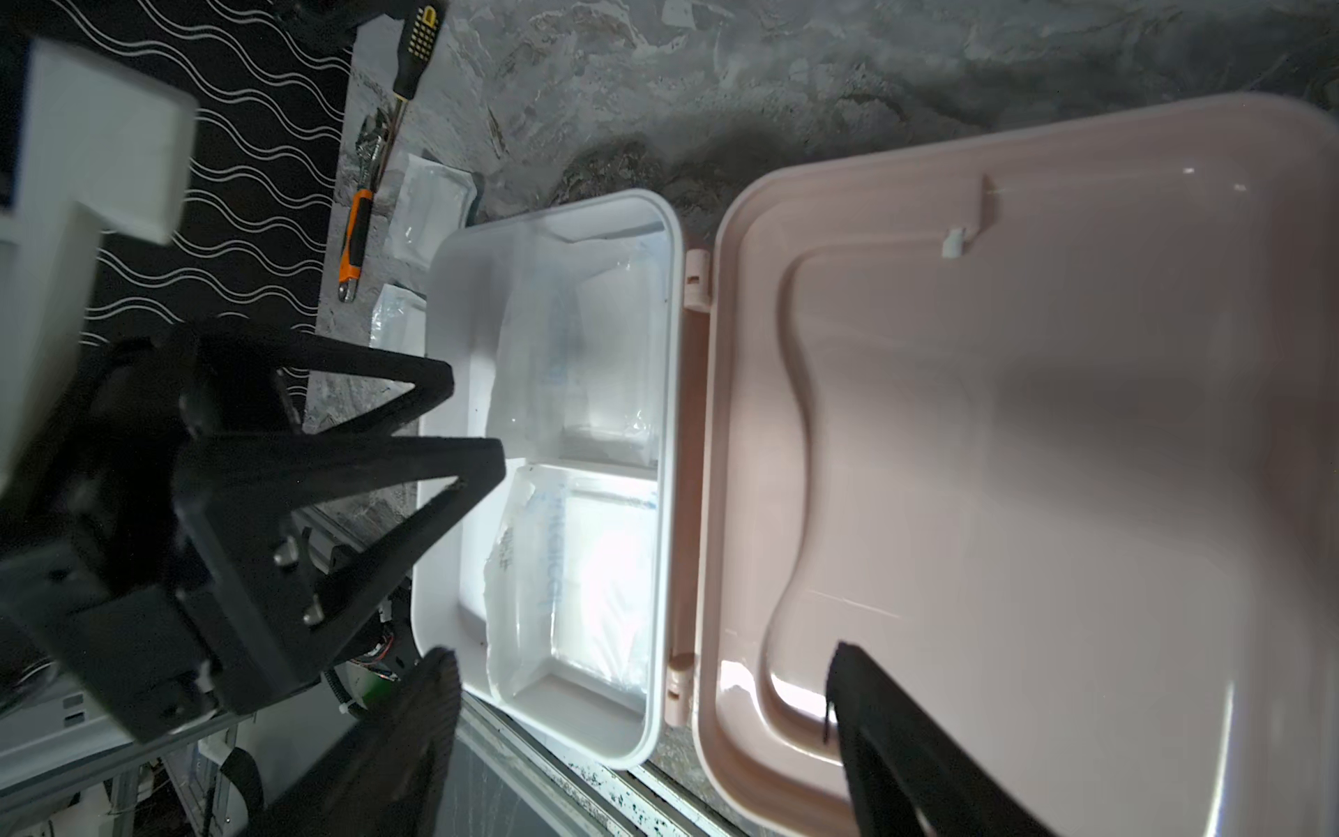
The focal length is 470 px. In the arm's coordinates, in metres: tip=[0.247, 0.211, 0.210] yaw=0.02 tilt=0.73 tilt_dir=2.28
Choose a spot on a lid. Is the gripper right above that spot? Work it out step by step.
Lid: pixel (1020, 475)
Going straight down, the gripper lands at: (783, 567)
Gap right in the picture ≈ 0.077 m
Gap up in the picture ≈ 0.035 m
Picture right, in the arm's axes = (cos(yaw), sin(yaw)) = (cos(0.02), sin(0.02)) = (1.000, 0.020)
Picture up, in the arm's axes = (-sin(yaw), cos(yaw)) = (-0.020, 1.000)
Move = gap right × picture right + gap up × picture up = 0.077 × (1.000, 0.020) + 0.035 × (-0.020, 1.000) = (0.076, 0.037) m
Goal = tip + move = (0.247, 0.211) + (0.076, 0.037) = (0.323, 0.248) m
Distance to move = √(0.076² + 0.037²) = 0.085 m
Lined up (within 0.02 m)? 0.085 ≥ 0.02, so no
